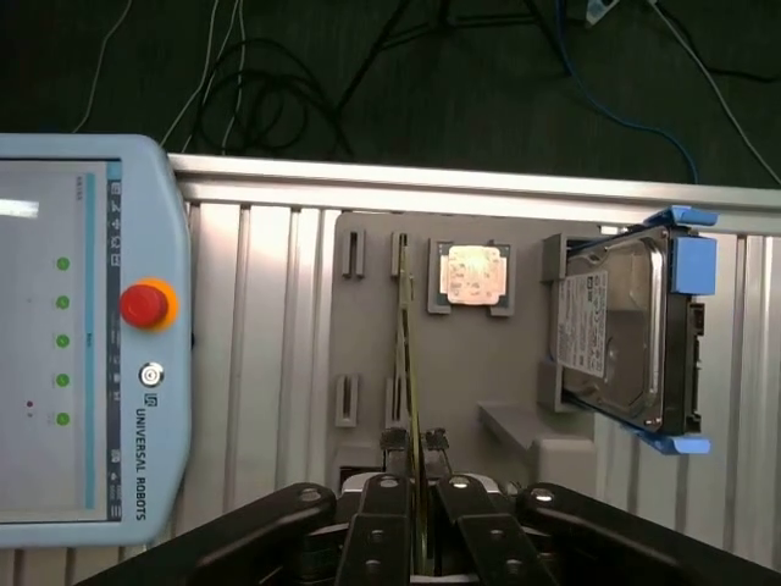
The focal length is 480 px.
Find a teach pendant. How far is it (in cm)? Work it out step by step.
Position in the image: (86, 343)
Opposite edges: (95, 136), (95, 545)
Size in pixels = 545 - 136 = 409 px
Physical size ~ 29.2 cm
Depth = focal length * physical size / size in pixels = 480 * 29.2 / 409 = 34.3 cm
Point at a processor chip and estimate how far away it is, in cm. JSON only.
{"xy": [474, 274], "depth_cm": 35.8}
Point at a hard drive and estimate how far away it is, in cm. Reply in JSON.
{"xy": [618, 330], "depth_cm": 26.1}
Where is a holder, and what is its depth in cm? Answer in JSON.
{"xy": [499, 379], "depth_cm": 36.9}
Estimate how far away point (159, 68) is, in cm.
122.7
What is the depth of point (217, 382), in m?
0.371
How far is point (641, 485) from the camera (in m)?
0.379
